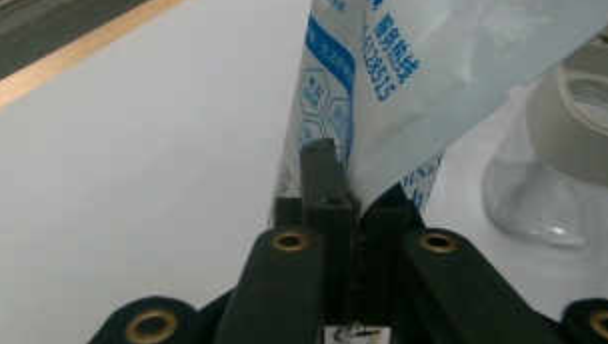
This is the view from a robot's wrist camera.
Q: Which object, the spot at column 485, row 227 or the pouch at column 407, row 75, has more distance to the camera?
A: The spot at column 485, row 227.
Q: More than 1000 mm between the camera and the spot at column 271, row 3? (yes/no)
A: No.
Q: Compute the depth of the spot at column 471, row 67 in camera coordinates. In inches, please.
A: 3.4 in.
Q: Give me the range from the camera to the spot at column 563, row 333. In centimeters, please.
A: 6.1 cm.
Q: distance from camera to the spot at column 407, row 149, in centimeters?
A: 9.3 cm.
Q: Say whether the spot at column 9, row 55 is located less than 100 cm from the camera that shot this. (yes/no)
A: No.
